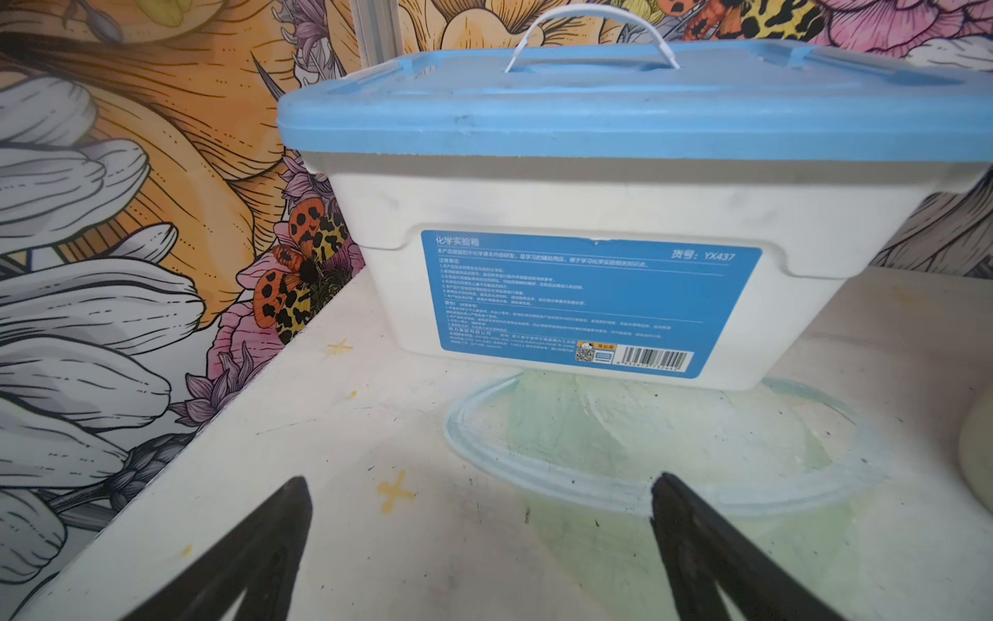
Operator: Is the blue-lidded storage box at (590, 257) to the gripper's left or to its right?
Robot: right
Operator: Along the approach vector, what's the offset from the TCP to the blue-lidded storage box at (590, 257) (cm)?
Robot: 11.4 cm
